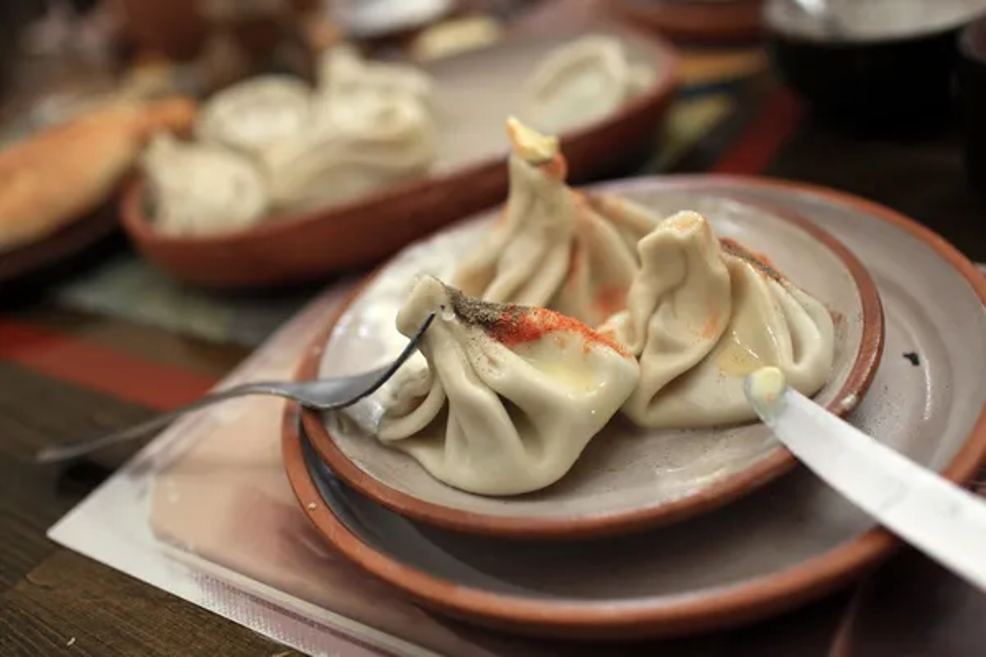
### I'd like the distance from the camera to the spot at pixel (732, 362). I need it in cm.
about 45.0 centimeters

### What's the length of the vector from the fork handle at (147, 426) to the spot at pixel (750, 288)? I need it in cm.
about 25.3 centimeters

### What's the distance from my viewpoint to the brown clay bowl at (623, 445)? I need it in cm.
about 45.3 centimeters

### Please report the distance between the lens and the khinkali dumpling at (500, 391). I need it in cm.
about 44.7 centimeters

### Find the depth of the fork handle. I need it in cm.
about 55.6 centimeters

